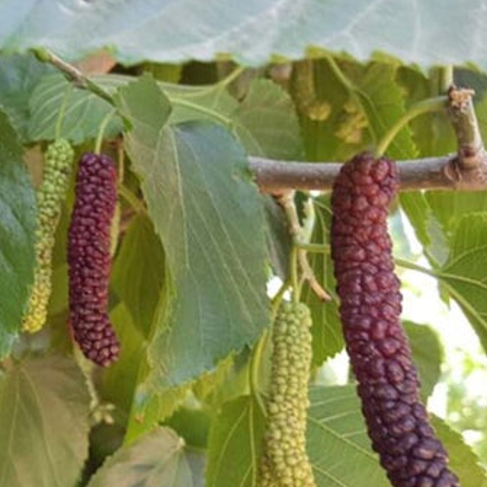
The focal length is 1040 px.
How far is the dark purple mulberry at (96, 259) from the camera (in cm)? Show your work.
Opposite edges: (91, 151), (93, 364)
Physical span ≈ 8.0 cm
Span in the image = √((93 − 91)² + (364 − 151)²) = 213 px
Distance from the camera = focal length × physical span / span in the image = 1040 × 8.0 / 213 = 39.1 cm
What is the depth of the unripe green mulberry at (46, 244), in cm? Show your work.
Opposite edges: (62, 139), (29, 333)
Physical span ≈ 7.8 cm
Span in the image = √((62 − 29)² + (333 − 139)²) = 197 px
Distance from the camera = focal length × physical span / span in the image = 1040 × 7.8 / 197 = 41.2 cm
